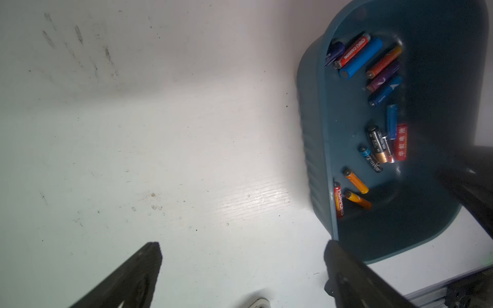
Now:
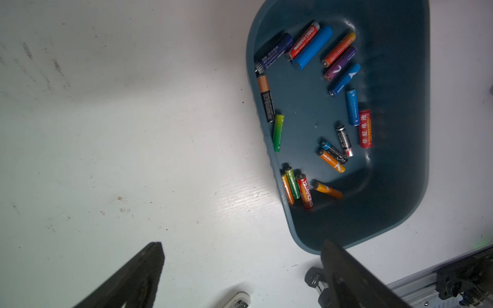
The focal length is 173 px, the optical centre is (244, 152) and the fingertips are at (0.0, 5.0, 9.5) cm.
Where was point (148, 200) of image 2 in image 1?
[181, 198]
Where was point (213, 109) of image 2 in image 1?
[257, 111]
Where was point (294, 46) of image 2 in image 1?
[344, 54]
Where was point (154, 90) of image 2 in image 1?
[202, 86]
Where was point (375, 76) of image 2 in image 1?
[416, 91]
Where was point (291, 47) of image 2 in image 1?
[341, 55]
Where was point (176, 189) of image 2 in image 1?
[211, 189]
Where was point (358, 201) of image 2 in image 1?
[387, 213]
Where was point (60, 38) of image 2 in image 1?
[114, 25]
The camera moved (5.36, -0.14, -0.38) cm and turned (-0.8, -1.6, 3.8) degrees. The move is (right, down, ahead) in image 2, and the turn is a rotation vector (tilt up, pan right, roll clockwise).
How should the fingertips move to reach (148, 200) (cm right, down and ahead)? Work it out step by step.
Match in image 1: (181, 198)
Lens distortion: small
Corrected for the turn = (181, 198) rotated by (0.8, 1.6, -3.8) degrees = (190, 199)
Parallax in x = 190 - 148 = 42 px
Pixels from centre = 190 - 244 = -54 px
Depth = (focal length * move right - pixels from centre * move ahead) / parallax = (173 * 5.36 - (-54) * (-0.38)) / 42 = (927.28 - 20.52) / 42 = 906.76 / 42 = 21.6 cm
Right of the camera ~ -12.1 cm
Down from the camera ~ 5.6 cm
Offset = (right, down, depth) - fingertips = (-12.1, 5.6, 21.6) - (0.0, 5.0, 9.5) = (-12.1, 0.6, 12.1) cm
Between the fingers? no
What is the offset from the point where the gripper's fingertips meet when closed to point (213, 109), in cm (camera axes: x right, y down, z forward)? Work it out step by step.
Match in image 1: (257, 111)
Lens distortion: small
Corrected for the turn = (257, 111) rotated by (0.8, 1.6, -3.8) degrees = (259, 107)
Parallax in x = 259 - 213 = 46 px
Pixels from centre = 259 - 244 = 15 px
Depth = (focal length * move right - pixels from centre * move ahead) / parallax = (173 * 5.36 - 15 * (-0.38)) / 46 = (927.28 - (-5.7)) / 46 = 932.98 / 46 = 20.3 cm
Right of the camera ~ -3.7 cm
Down from the camera ~ -4.6 cm
Offset = (right, down, depth) - fingertips = (-3.7, -4.6, 20.3) - (0.0, 5.0, 9.5) = (-3.7, -9.6, 10.8) cm
Between the fingers? no
